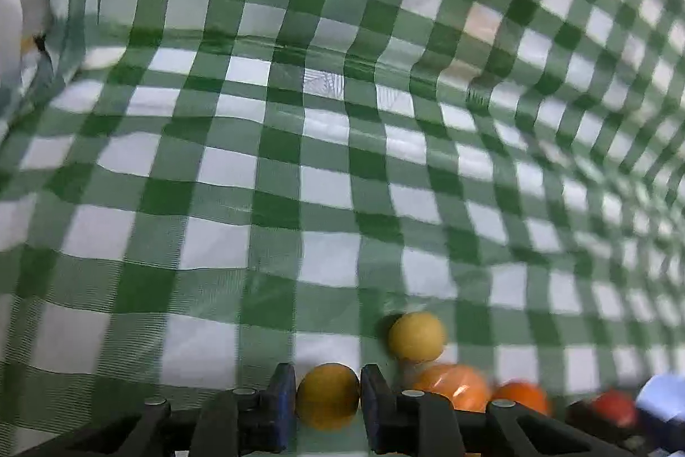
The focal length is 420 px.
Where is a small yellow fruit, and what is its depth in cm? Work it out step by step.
Pixel: (327, 398)
Opposite edges: (327, 363), (327, 429)
Size in the image = 429 - 363 = 66 px
Actual size: about 2.4 cm
Depth = focal length * actual size / size in the image = 420 * 2.4 / 66 = 15.3 cm
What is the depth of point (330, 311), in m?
0.21
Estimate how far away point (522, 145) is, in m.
0.35
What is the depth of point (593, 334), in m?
0.26
